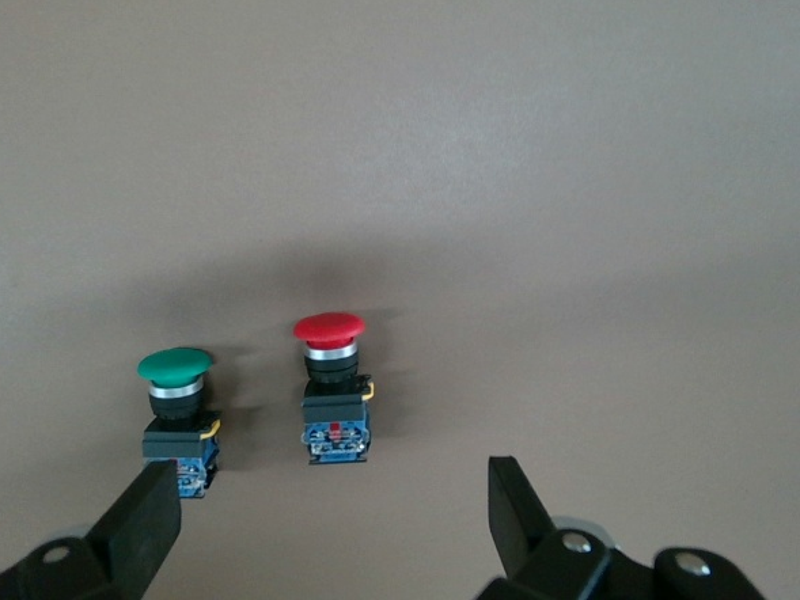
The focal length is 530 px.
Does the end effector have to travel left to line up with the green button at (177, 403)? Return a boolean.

True

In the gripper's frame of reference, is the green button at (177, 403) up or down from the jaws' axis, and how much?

Down: 2.5 cm

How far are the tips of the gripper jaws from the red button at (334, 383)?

13.1 cm

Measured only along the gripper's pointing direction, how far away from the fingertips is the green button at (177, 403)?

12.3 cm

